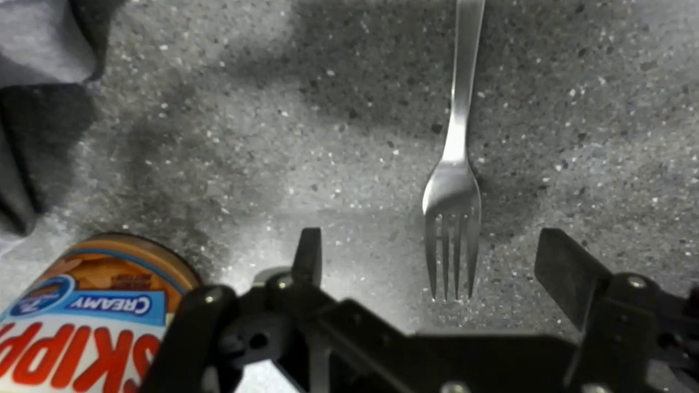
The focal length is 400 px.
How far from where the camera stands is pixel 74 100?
162 millimetres

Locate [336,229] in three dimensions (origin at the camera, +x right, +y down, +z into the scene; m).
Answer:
(-0.008, 0.015, 0.183)

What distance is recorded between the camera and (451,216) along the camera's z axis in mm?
172

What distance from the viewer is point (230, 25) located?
14.1cm

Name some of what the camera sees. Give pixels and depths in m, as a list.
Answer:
- Skippy jar (93, 322): 0.153 m
- silver fork (452, 186): 0.164 m

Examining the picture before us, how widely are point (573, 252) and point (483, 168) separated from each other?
0.148 ft

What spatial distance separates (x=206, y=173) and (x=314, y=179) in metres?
0.05

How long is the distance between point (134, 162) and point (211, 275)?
68 mm

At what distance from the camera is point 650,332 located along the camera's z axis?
0.09m

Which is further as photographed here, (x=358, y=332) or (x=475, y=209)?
(x=475, y=209)

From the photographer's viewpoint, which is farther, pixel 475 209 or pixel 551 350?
pixel 475 209

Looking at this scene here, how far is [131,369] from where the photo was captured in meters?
0.15

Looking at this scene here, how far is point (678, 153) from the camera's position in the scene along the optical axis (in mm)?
150

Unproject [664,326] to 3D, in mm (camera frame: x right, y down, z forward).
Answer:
(87, 36, 112)

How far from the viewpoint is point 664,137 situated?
0.482 feet

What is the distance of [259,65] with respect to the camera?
0.15 m

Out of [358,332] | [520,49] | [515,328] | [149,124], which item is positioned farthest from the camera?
[515,328]

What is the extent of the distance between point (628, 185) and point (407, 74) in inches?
3.88
